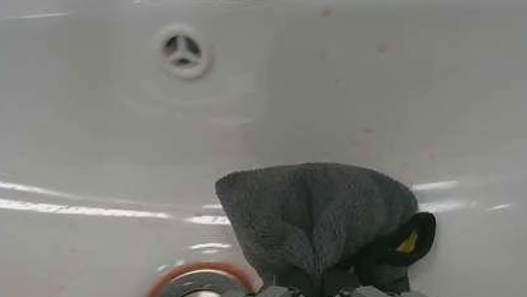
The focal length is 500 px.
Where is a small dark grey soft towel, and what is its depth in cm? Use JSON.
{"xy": [303, 216], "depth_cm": 20.5}
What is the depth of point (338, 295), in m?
0.17
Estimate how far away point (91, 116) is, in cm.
26.6
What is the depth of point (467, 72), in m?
0.22
